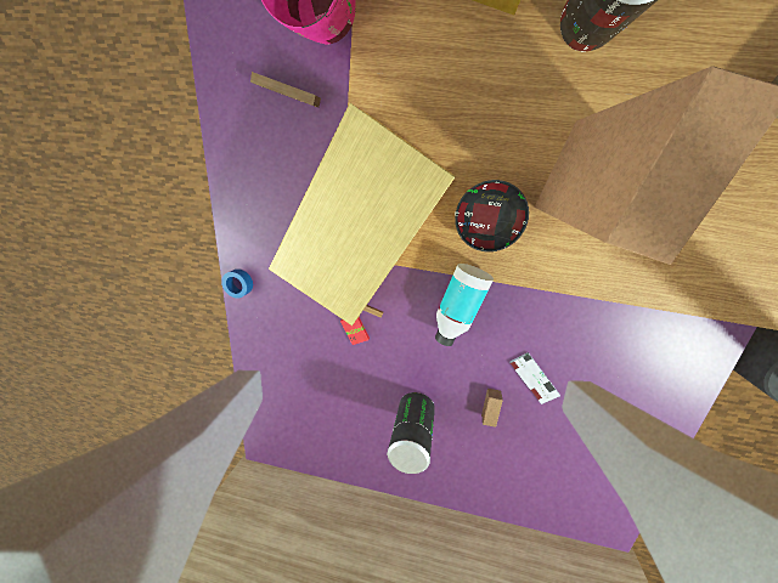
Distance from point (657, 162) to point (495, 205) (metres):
0.239
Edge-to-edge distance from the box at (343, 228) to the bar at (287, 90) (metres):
0.067
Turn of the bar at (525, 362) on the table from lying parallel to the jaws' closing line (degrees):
49
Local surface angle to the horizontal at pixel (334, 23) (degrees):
84
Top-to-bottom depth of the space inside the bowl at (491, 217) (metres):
0.021
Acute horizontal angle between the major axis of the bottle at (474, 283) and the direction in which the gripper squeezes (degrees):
74
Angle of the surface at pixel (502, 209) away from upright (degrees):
89
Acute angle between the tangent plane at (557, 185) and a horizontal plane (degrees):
90
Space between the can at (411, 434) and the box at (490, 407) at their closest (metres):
0.084
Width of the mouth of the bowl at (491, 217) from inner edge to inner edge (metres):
0.091
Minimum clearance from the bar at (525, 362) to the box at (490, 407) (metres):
0.043
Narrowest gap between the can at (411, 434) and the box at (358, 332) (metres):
0.128
